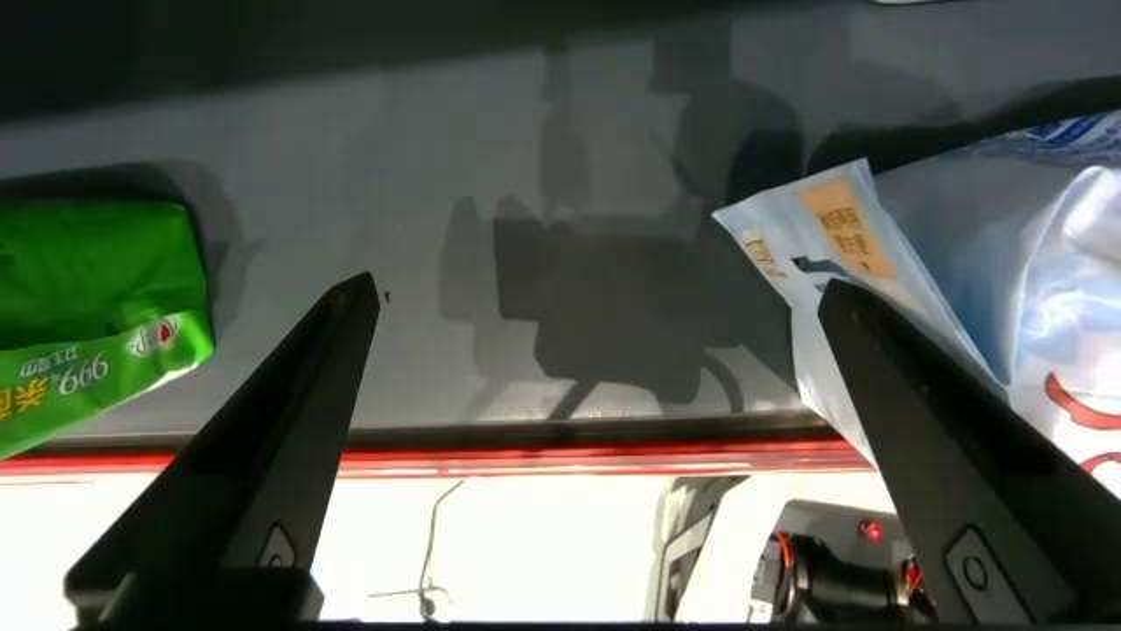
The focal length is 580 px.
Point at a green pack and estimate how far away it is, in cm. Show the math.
Pixel: (102, 277)
Edges: (106, 204), (106, 409)
Span in pixels = 409 - 204 = 205 px
Actual span ~ 6.7 cm
Depth = focal length * actual span / span in pixels = 580 * 6.7 / 205 = 19.0 cm
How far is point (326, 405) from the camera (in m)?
0.104
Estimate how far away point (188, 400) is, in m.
0.224
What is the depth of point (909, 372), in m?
0.097
